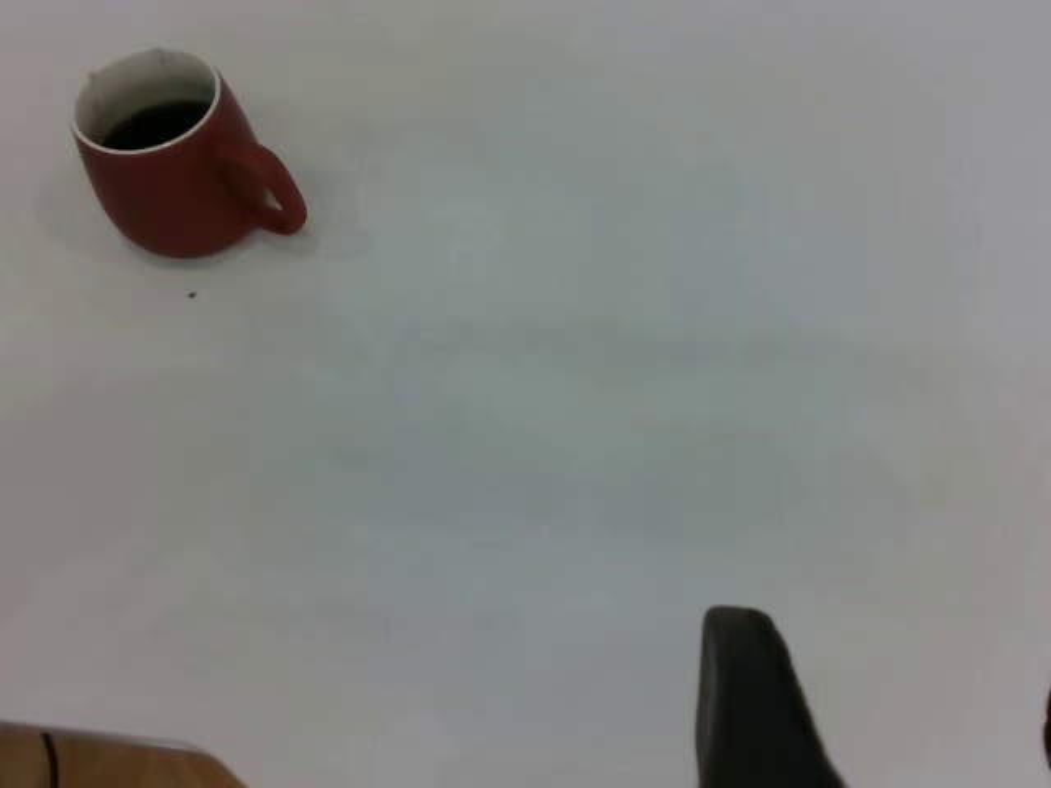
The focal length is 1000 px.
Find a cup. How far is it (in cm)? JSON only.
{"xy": [163, 187], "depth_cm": 47.2}
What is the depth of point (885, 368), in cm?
49.1
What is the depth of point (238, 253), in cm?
52.4
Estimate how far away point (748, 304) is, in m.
0.509
